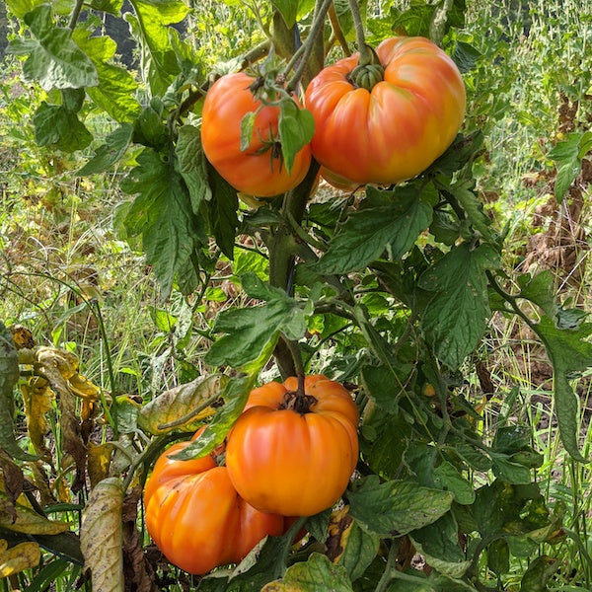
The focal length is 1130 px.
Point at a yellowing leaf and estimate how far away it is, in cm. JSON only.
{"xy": [182, 406], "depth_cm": 86.6}
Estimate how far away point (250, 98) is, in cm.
70.1
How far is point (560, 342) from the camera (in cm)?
81.0
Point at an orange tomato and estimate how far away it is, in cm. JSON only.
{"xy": [294, 447], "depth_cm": 76.1}
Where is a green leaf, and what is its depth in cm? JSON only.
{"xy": [161, 216], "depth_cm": 77.4}
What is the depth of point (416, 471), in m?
0.80
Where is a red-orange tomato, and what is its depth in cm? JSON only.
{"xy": [388, 112], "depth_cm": 70.9}
